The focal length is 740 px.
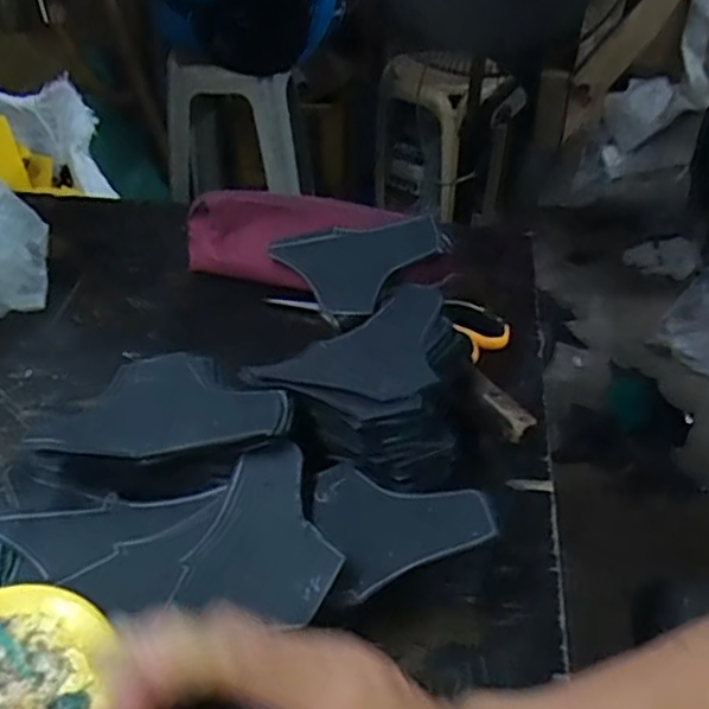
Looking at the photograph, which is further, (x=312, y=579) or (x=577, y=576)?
(x=577, y=576)

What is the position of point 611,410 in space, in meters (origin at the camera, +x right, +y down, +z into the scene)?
(0.527, 0.116, 1.527)

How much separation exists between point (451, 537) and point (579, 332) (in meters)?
1.420

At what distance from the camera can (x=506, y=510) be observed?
471 millimetres

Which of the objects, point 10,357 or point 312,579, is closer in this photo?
point 312,579

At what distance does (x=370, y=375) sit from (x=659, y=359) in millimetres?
1320

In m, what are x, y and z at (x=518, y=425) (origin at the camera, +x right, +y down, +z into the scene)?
(0.109, 0.047, 0.492)

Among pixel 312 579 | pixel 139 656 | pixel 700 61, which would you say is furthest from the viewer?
pixel 700 61

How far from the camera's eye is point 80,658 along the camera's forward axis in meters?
0.295

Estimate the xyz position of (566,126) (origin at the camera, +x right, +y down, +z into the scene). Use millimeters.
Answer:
(582, -628, 2045)

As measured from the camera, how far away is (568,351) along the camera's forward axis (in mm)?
1675

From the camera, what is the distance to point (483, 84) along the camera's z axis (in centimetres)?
144.3

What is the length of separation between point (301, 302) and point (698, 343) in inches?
49.44

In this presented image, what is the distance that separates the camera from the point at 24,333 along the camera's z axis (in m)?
0.616

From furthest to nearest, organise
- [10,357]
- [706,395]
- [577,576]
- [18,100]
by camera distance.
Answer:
[706,395] > [577,576] > [18,100] > [10,357]

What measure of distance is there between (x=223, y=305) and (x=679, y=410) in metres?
1.186

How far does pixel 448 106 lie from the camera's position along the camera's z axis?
186.0 centimetres

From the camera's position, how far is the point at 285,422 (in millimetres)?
437

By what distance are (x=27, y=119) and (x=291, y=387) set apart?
754mm

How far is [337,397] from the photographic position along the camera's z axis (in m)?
0.452

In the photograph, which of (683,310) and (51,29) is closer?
(683,310)

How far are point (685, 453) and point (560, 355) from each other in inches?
13.91

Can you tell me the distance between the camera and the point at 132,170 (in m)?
2.035
